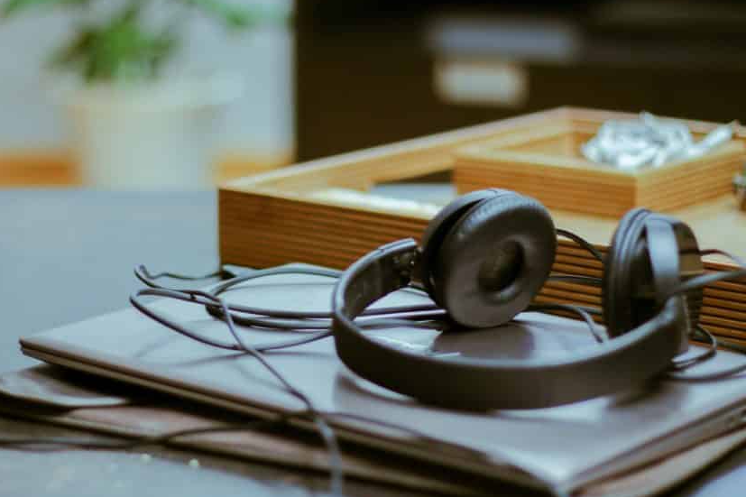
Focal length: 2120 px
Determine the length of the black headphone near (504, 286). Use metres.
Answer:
0.169 m or so.
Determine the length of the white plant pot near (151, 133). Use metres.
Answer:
0.289 m or so.
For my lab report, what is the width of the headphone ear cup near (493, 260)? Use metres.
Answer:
I'd say 0.070 m.
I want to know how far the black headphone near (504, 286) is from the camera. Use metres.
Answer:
Somewhere near 1.044 m.
